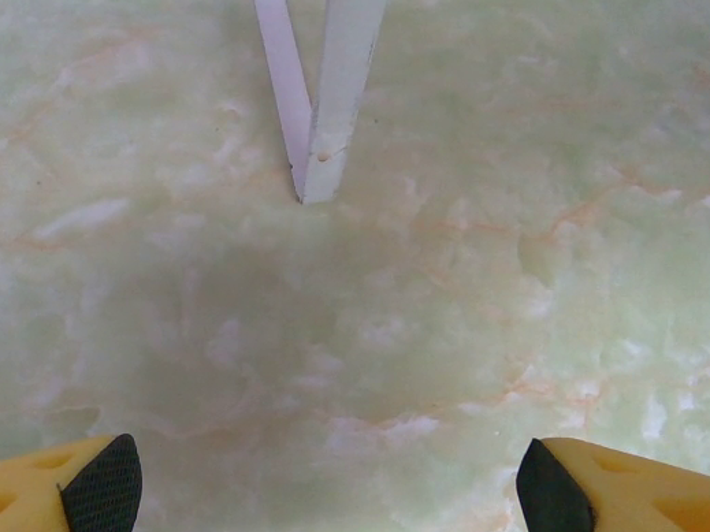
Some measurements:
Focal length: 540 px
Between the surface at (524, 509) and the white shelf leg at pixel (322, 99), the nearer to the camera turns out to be the surface at (524, 509).
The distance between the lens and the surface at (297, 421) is 16.3 cm.
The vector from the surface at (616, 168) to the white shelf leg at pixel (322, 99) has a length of 13.8 cm.
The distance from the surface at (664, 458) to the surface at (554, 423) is 3.9 cm.
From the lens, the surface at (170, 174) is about 17.9 cm away.
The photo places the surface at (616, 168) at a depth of 21.1 cm.
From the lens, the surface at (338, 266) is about 18.0 cm away.
